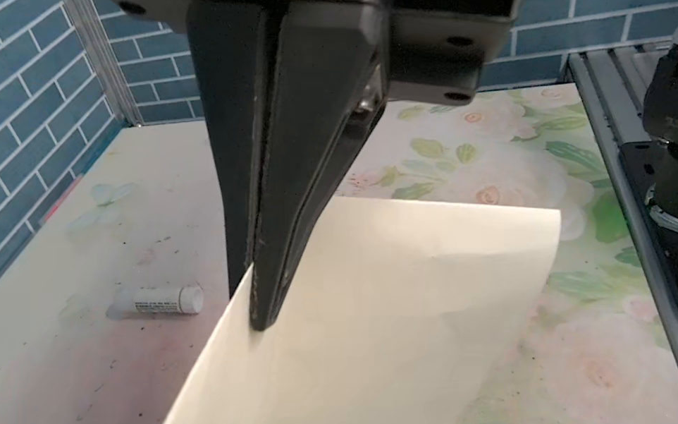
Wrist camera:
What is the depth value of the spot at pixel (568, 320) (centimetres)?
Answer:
43.2 centimetres
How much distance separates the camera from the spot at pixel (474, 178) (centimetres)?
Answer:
57.8 centimetres
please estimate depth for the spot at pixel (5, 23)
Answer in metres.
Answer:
0.605 metres
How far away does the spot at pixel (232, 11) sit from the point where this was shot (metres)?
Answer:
0.109 metres
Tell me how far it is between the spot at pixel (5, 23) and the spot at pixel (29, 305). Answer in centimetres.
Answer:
39.0 centimetres
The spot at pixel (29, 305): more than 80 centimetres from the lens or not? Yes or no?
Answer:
no
